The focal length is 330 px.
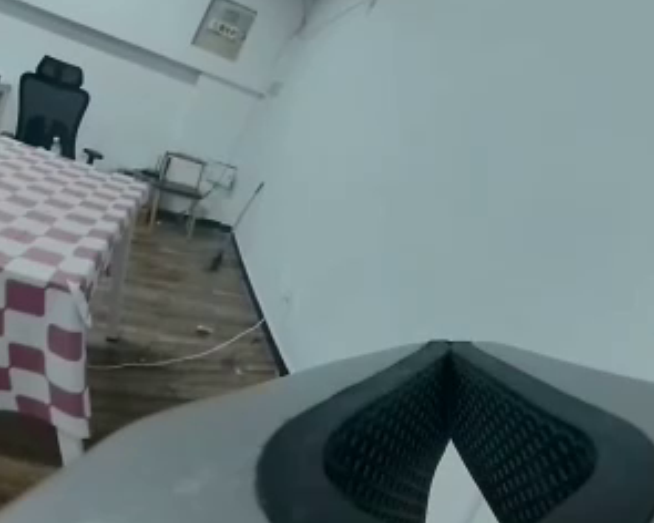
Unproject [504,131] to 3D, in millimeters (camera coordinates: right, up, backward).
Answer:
(445, 327, -729)

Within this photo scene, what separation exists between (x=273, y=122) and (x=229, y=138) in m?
0.69

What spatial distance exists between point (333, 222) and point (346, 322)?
0.46 metres

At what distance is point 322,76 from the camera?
2.07 meters

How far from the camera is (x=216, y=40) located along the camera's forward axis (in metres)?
2.90

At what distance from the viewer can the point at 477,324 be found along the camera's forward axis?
75.8 centimetres

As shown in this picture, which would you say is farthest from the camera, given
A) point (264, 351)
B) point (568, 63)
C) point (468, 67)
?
point (264, 351)

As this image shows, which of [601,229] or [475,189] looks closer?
[601,229]

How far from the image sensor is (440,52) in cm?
100.8

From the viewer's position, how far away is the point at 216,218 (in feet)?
11.94

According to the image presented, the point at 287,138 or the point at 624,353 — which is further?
the point at 287,138

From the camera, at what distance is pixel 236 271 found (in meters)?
2.86

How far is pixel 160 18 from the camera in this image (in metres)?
2.65

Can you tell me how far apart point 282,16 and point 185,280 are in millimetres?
2653

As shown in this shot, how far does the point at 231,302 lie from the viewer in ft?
7.75

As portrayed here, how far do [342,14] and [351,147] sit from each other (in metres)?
1.35

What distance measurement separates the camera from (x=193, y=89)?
3064mm

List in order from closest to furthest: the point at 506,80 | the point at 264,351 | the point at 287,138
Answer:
the point at 506,80 < the point at 264,351 < the point at 287,138

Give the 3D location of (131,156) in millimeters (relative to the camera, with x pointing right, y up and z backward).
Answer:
(-1916, 901, -3132)

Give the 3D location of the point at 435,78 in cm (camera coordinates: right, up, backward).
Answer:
(35.4, 63.8, -101.3)

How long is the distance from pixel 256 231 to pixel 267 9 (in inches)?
88.12

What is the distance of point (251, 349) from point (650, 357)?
6.002 ft

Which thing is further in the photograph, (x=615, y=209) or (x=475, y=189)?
(x=475, y=189)
